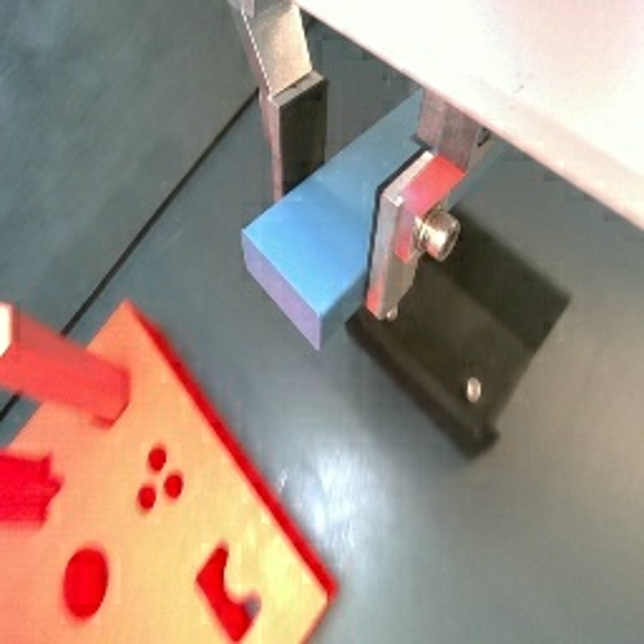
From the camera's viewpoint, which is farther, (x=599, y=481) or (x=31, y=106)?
(x=31, y=106)

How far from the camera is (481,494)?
0.278m

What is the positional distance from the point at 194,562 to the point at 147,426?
81 millimetres

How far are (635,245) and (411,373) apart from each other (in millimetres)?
190

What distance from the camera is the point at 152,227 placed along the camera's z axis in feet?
1.295

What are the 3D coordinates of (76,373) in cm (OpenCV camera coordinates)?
(-14.8, 2.3, 24.4)

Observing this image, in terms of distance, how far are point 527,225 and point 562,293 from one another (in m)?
0.071

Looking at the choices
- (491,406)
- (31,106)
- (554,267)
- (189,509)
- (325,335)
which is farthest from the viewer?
(31,106)

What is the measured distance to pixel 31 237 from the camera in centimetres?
35.0

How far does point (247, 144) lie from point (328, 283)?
30.3 cm

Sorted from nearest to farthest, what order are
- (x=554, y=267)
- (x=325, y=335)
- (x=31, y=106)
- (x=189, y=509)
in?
(x=325, y=335)
(x=189, y=509)
(x=554, y=267)
(x=31, y=106)

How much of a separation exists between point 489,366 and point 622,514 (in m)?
0.108

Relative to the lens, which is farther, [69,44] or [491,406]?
[69,44]

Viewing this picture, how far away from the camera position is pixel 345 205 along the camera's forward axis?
0.152 meters

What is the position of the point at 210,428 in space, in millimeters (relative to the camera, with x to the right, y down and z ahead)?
(-73, 55, 275)

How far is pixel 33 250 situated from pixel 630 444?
0.491 meters

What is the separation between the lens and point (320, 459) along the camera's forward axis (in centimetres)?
30.5

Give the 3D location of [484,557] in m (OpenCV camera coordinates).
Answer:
(0.116, 0.119, 0.267)

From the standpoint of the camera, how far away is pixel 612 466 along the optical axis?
267 mm

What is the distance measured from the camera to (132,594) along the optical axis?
0.836 ft

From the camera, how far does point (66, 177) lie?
35.2 cm

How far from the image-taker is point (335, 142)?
0.381 meters

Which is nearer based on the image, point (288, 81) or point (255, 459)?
point (288, 81)
